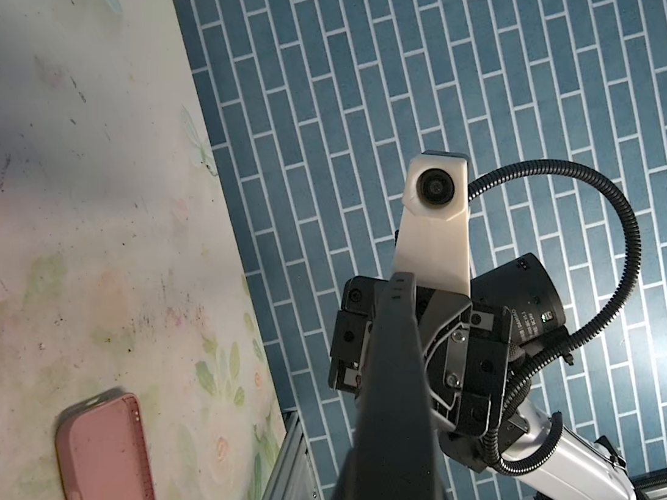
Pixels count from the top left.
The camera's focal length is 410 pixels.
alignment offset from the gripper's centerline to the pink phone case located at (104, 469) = 20.1 centimetres to the left / 19.3 centimetres down.
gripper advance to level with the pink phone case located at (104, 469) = 13.5 centimetres.
